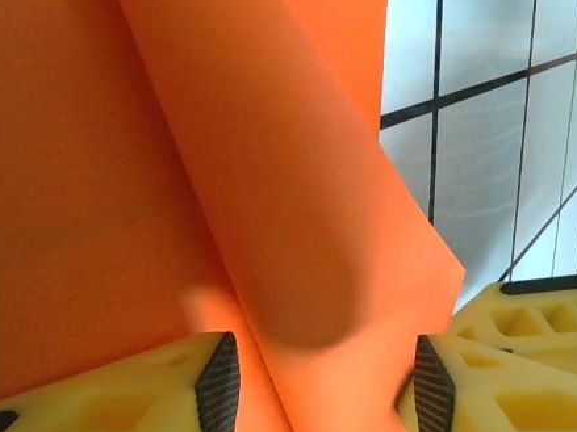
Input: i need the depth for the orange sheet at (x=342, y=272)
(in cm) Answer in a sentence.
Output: It's roughly 9.6 centimeters from the lens.
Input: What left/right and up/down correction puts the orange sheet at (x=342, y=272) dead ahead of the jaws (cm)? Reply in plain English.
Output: 0.3 centimeters to the right and 1.2 centimeters up to line up with the orange sheet at (x=342, y=272).
